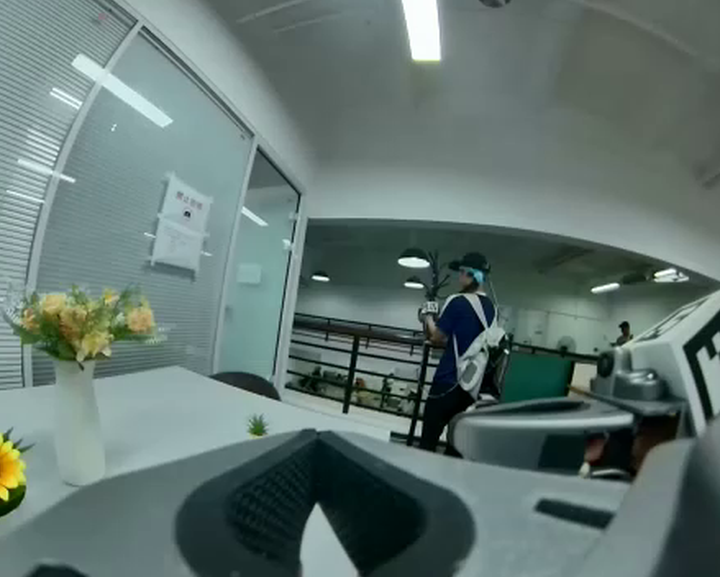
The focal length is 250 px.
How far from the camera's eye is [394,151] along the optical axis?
2.466 meters

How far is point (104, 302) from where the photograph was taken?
0.727ft

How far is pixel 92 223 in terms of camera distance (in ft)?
2.029

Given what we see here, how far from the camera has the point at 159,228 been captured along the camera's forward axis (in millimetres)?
949

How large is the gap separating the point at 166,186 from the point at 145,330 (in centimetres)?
104.5

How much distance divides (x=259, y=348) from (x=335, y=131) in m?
2.525

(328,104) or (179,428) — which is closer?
(179,428)

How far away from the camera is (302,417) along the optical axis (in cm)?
72.2

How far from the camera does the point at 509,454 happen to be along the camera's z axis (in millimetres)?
105

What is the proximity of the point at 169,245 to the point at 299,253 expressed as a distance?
151.1 centimetres

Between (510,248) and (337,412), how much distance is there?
3580 mm

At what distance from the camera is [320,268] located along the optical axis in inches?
173.57

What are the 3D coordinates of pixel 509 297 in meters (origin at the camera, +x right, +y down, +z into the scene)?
(2.416, 0.115, 3.806)

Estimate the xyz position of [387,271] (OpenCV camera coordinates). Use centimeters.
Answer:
(47.7, -29.6, 425.5)

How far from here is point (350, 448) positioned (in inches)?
3.39

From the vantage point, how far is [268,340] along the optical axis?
216.3 cm

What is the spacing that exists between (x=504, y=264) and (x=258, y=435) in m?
4.342

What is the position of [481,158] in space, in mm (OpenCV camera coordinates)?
(1240, -1307, 2299)

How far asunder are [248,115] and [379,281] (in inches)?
125.60

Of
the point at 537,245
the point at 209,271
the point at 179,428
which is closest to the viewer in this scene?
the point at 179,428

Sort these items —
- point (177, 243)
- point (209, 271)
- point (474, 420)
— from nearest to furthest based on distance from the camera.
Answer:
point (474, 420), point (177, 243), point (209, 271)

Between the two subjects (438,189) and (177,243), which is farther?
(438,189)

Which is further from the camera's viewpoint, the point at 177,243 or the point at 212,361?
the point at 212,361
